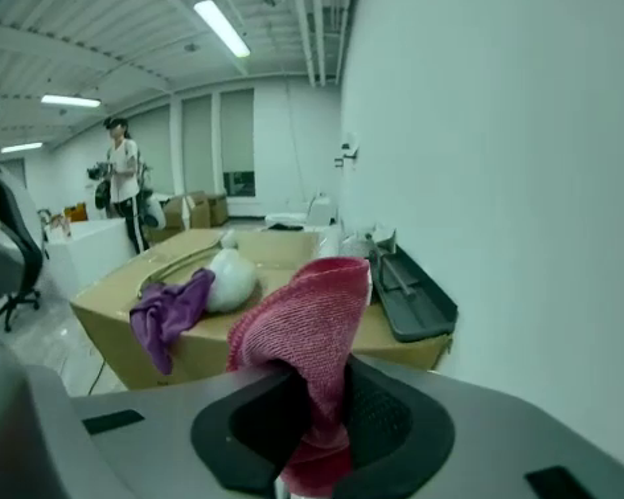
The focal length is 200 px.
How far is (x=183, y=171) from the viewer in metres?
3.659

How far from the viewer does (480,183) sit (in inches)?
8.31

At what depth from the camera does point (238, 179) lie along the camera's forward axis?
3762 millimetres

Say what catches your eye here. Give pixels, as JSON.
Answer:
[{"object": "person", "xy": [122, 192]}]

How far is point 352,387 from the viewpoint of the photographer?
3.09 inches

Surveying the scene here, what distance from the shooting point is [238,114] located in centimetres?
333.9

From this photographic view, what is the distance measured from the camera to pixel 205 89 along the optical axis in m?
3.129

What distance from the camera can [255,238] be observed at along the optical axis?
0.755 m

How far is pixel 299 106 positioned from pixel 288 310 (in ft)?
13.437

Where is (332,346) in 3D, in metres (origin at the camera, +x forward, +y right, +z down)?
(0.084, 0.009, 0.044)

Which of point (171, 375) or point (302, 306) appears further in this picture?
point (171, 375)

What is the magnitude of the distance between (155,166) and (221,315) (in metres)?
4.923

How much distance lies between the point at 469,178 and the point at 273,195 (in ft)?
12.498

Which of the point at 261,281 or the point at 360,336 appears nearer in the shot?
the point at 360,336

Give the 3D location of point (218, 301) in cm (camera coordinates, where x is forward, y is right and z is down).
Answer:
(33.1, -16.4, 8.9)

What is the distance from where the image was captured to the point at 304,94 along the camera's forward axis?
3137 mm

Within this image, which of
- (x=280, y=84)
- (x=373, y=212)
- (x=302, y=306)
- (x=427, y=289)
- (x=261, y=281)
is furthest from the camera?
(x=280, y=84)

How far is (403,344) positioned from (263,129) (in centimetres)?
406.9
